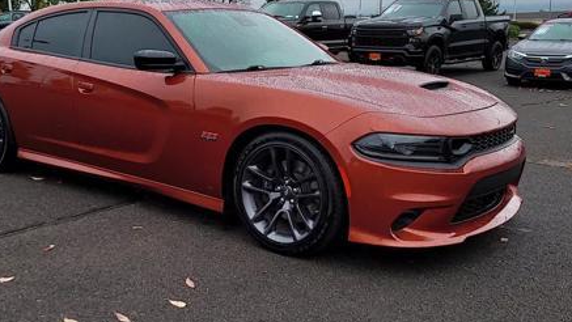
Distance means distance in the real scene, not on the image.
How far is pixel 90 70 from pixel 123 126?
22.5 inches

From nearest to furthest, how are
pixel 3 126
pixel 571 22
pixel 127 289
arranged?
pixel 127 289
pixel 3 126
pixel 571 22

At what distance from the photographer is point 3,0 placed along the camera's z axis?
48139 mm

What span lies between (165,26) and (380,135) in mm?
1846

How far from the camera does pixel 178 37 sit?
177 inches

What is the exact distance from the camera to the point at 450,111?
3.86m

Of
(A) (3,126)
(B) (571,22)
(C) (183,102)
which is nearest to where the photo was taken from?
(C) (183,102)

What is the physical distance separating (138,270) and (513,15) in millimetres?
76282

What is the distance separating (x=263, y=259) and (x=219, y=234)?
54 centimetres

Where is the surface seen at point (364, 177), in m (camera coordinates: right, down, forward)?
(0.42, 0.09, 3.60)

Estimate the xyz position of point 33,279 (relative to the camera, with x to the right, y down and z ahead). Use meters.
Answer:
(-1.39, 0.65, 3.56)

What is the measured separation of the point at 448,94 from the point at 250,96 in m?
1.24

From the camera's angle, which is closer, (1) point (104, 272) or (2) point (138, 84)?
(1) point (104, 272)

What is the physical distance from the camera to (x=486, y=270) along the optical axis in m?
3.88

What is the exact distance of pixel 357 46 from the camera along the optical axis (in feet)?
50.1

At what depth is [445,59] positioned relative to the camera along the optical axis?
15.5 m

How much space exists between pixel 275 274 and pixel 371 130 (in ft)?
3.16

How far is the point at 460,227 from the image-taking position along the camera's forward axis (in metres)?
3.80

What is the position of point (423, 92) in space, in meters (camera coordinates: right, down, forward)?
(0.84, -0.42, 4.09)

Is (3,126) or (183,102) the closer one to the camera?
(183,102)

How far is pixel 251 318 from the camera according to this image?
3.19 metres

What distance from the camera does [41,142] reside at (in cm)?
535

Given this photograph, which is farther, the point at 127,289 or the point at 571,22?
the point at 571,22
